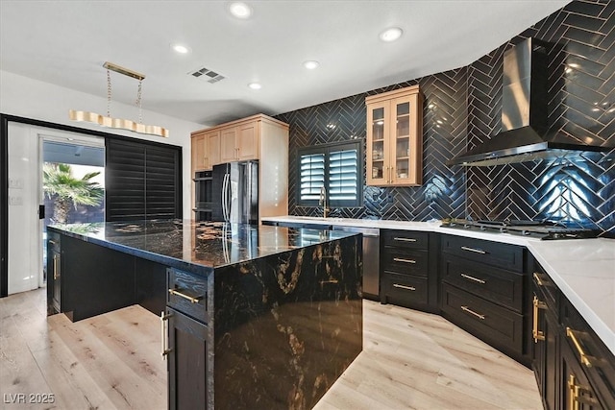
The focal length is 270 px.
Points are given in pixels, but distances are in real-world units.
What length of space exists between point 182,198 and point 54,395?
363cm

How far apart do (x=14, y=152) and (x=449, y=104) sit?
16.8ft

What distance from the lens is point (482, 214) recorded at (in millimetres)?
2814

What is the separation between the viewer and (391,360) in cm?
191

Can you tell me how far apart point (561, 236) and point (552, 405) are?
111cm

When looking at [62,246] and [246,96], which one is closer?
[62,246]

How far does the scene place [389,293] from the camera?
2914 mm

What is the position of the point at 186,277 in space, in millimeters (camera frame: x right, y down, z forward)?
(-480, 291, 1080)

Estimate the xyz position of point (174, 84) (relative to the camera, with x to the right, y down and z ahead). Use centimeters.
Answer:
(-169, -152, 343)

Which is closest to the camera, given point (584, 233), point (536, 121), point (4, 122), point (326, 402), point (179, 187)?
point (326, 402)

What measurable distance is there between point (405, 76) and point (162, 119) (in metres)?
3.83

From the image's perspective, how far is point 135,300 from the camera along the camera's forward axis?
9.53 ft

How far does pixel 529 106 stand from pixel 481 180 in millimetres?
813

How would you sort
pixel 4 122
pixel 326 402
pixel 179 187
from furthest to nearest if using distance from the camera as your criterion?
pixel 179 187 → pixel 4 122 → pixel 326 402

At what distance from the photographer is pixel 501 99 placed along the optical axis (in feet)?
8.64

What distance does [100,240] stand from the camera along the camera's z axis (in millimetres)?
1513

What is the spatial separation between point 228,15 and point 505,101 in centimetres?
249

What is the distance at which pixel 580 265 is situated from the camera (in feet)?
3.82

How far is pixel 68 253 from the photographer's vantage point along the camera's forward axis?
7.97ft

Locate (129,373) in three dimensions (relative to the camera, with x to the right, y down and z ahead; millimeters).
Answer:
(-1157, 1091, 1760)

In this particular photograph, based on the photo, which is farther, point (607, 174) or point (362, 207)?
point (362, 207)

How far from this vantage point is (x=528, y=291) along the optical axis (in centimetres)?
182
